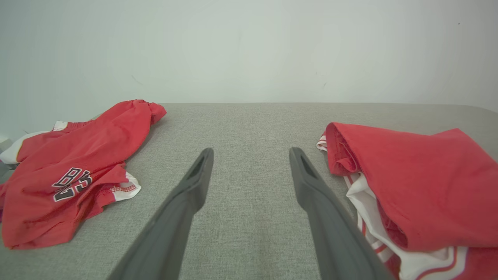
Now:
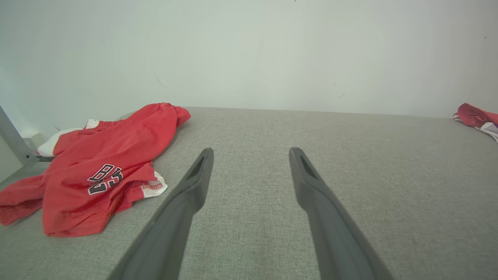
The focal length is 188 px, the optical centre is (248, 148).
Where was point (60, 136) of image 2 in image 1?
[24, 140]
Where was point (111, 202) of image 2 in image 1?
[79, 208]
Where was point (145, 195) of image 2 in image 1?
[117, 198]
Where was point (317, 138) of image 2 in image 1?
[298, 129]
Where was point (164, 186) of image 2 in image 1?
[137, 187]
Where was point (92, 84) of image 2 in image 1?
[61, 83]
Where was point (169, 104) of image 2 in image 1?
[142, 101]
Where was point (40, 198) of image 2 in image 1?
[1, 209]
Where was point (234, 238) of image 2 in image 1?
[213, 237]
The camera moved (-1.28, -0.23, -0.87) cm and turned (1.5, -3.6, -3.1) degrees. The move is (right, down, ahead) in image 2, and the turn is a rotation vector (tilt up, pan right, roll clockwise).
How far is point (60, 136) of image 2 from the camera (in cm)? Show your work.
In image 1: (24, 140)
Lens distortion: too large to triangulate
Depth ~ 29.0 cm
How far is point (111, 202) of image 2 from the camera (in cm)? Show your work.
In image 1: (79, 208)
Lens distortion: too large to triangulate
Depth ~ 20.2 cm
